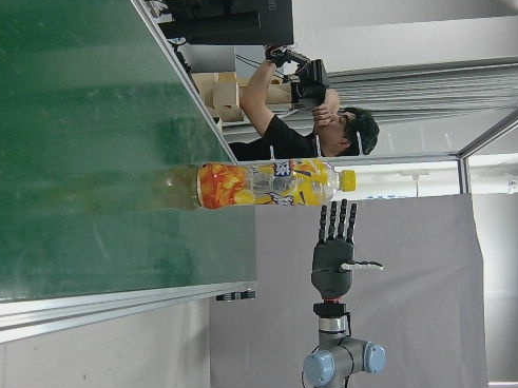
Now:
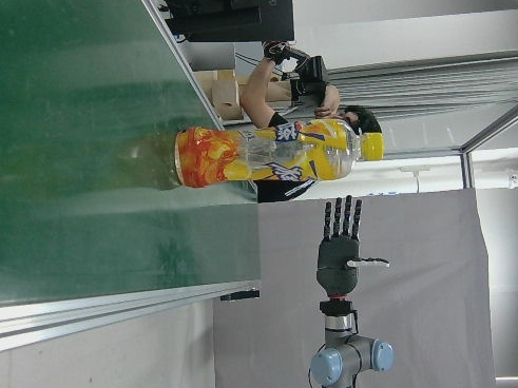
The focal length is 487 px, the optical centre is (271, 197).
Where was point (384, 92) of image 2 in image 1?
[384, 96]
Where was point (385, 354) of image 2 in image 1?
[377, 357]
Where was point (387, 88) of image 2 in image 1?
[388, 91]
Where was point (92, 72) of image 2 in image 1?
[85, 80]
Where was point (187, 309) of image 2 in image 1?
[183, 308]
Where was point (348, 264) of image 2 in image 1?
[342, 266]
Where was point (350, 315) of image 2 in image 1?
[344, 318]
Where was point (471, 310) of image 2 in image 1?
[465, 314]
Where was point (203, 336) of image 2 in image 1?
[198, 336]
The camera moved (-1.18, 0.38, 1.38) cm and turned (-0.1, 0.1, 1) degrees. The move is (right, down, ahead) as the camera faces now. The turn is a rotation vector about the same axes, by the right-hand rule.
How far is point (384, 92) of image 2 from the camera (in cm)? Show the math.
Match in image 1: (384, 96)
Lens distortion: small
Corrected for the turn = (384, 96) rotated by (0.1, -0.1, -1) degrees = (381, 93)
Shift in x = 381 - 384 = -3 px, too small to triangulate
Depth ≈ 299.3 cm
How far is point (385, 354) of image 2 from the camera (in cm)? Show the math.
Match in image 1: (377, 357)
Lens distortion: small
Corrected for the turn = (377, 357) rotated by (0.1, -0.1, -1) degrees = (379, 354)
Shift in x = 379 - 385 = -6 px, too small to triangulate
Depth ≈ 117.2 cm
